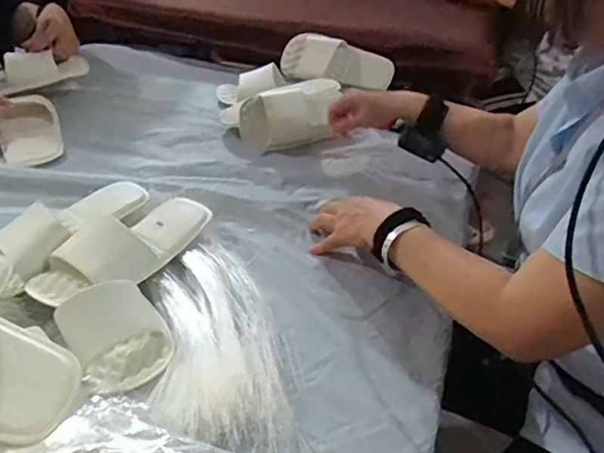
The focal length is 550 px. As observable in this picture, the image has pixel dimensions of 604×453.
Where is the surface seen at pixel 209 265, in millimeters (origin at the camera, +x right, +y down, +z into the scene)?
(-112, 47, 675)

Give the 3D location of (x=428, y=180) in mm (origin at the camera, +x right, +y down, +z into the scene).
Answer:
(193, -70, 846)

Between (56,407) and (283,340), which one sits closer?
(56,407)

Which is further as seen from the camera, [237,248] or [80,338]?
[237,248]

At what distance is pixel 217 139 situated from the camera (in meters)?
0.93

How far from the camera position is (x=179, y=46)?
4.071 feet

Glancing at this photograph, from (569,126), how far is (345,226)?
26.7 centimetres

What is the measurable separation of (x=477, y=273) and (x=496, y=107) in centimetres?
83.0

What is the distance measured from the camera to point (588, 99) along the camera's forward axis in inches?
20.80

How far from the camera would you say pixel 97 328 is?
571 mm

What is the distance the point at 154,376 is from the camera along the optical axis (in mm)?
550

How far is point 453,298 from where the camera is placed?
55.4 centimetres

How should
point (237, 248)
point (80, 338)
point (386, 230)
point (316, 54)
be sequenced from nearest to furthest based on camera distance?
point (80, 338)
point (386, 230)
point (237, 248)
point (316, 54)

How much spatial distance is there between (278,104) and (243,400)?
0.50 metres

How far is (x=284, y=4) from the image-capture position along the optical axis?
1218 millimetres

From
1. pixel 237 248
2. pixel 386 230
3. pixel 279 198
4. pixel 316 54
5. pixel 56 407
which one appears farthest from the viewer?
pixel 316 54

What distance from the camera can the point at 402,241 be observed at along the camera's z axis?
0.61 m

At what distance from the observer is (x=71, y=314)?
566 millimetres

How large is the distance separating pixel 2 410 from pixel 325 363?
29.9cm

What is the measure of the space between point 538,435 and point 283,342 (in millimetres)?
316

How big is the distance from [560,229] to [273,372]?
30.1 centimetres

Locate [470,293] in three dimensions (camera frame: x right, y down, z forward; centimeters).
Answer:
(16.5, 6.6, 54.2)

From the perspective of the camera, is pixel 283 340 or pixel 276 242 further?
pixel 276 242
